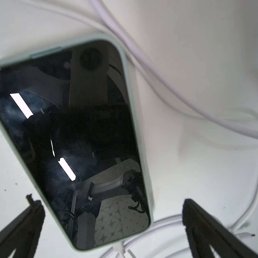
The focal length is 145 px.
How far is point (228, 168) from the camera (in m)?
0.13
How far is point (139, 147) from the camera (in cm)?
10.5
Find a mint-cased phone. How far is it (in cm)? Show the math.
Location: (66, 138)
Opposite edges: (20, 161), (139, 128)
Size in pixels = sqrt((139 - 20)^2 + (161 - 128)^2) = 123 px
Real size: about 8.1 cm
Distance = focal length * real size / size in pixels = 145 * 8.1 / 123 = 9.5 cm
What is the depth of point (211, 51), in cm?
9.0
